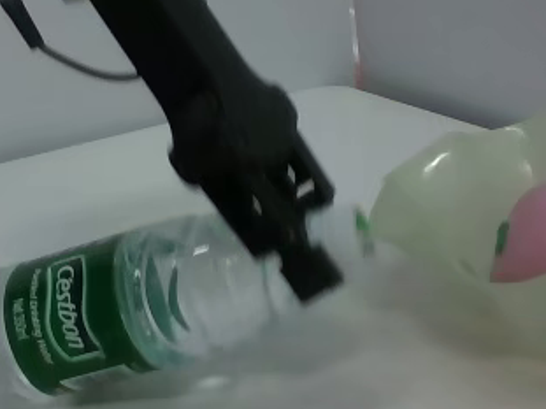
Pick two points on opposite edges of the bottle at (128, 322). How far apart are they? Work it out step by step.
Actual size ~ 5.8 cm
Edge pixels: (104, 238), (143, 371)
Size in pixels = sqrt((143 - 104)**2 + (371 - 238)**2) = 139 px
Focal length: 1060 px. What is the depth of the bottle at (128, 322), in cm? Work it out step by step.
Depth = focal length * actual size / size in pixels = 1060 * 5.8 / 139 = 44.2 cm
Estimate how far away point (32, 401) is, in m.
0.47
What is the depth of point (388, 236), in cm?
48.9
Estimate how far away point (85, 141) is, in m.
0.89
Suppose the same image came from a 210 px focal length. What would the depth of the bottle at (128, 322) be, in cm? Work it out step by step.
Depth = focal length * actual size / size in pixels = 210 * 5.8 / 139 = 8.8 cm
